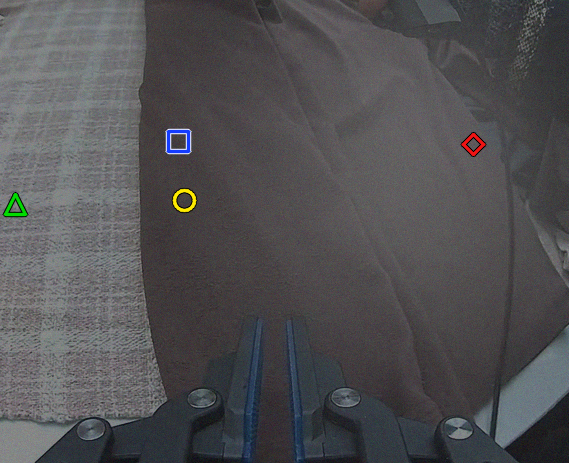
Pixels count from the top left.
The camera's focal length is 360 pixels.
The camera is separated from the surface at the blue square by 18.2 cm.
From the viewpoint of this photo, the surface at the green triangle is 15.1 cm away.
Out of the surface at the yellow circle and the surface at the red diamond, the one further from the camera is the surface at the red diamond.
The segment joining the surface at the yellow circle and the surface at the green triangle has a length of 9.5 cm.
